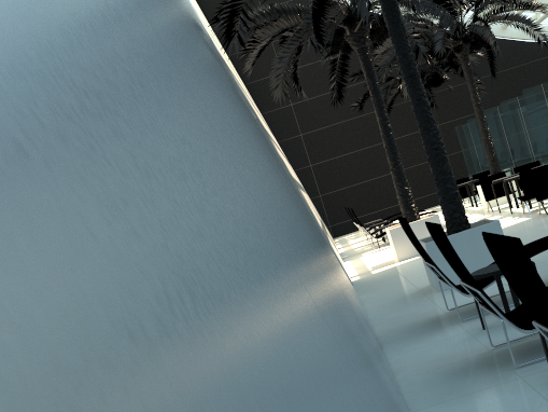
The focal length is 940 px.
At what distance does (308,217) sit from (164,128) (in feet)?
29.9

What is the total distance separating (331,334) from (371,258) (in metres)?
18.1

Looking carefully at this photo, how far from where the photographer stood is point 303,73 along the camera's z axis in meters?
37.1

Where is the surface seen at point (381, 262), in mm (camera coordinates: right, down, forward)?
(2190, 1149, 18996)

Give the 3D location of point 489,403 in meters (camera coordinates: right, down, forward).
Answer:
(1.37, 1.26, 5.83)

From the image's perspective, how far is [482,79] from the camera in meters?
36.8

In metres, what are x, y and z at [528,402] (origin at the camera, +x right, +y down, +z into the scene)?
(1.55, 1.20, 5.56)

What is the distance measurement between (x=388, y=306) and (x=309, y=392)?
1055 centimetres

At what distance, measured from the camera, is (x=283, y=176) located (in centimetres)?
1029

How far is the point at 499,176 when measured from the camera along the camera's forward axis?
78.5ft

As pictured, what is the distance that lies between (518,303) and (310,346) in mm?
6334

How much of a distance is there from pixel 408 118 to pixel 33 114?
36655 mm

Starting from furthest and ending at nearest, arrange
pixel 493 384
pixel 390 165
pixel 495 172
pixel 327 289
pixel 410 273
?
1. pixel 495 172
2. pixel 390 165
3. pixel 410 273
4. pixel 493 384
5. pixel 327 289

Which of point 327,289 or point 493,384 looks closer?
point 327,289

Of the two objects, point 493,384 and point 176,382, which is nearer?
point 176,382

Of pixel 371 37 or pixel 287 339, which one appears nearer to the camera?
pixel 287 339

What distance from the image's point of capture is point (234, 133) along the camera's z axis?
14.7ft

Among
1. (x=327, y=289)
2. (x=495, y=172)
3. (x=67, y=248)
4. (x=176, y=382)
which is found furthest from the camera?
(x=495, y=172)

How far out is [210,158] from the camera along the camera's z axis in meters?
2.39

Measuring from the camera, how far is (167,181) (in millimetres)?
1406

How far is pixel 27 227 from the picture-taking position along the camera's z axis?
0.64 m

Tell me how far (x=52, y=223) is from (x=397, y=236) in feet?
57.1

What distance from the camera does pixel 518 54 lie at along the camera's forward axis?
3671cm
